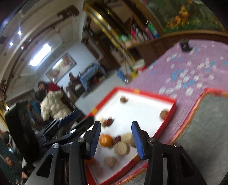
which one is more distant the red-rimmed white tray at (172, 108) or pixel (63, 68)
Pixel (63, 68)
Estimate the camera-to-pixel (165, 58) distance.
Approximately 328 millimetres
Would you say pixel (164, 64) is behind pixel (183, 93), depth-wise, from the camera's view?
Yes
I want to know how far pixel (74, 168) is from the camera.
Approximately 41 millimetres
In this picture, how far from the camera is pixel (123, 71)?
Approximately 3044 millimetres
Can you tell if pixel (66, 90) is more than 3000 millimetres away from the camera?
Yes
